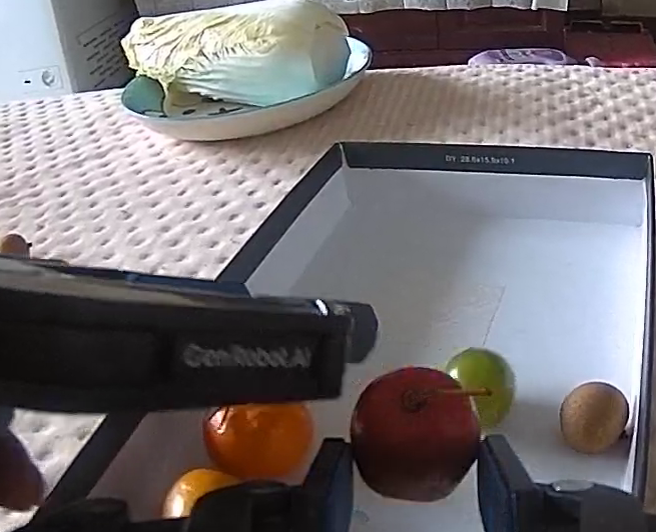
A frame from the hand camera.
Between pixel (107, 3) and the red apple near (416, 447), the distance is 213.6 centimeters.
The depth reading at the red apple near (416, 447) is 13.3 centimeters.
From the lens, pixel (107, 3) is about 200.3 centimeters away.
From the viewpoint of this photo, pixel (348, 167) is 40.9 centimeters away.
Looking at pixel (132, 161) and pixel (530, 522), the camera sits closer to pixel (530, 522).
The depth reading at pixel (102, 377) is 12.1 centimeters.
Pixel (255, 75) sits 53.2 centimeters from the camera.
